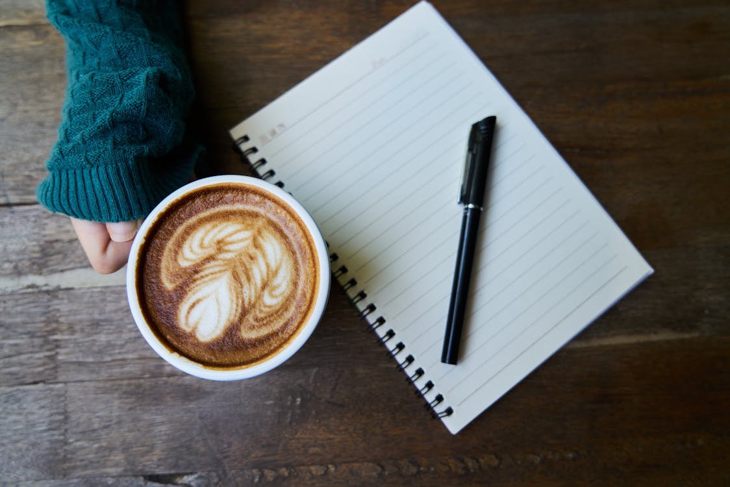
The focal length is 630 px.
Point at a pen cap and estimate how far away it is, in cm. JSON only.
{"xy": [477, 162], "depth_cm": 36.7}
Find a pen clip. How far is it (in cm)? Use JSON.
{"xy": [468, 166], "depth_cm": 37.0}
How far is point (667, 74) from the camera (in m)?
0.393
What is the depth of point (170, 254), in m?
0.312
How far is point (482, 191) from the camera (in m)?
0.365
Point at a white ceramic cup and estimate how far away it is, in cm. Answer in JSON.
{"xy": [268, 361], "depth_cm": 29.9}
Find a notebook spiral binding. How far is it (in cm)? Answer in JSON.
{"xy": [358, 299], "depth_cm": 36.1}
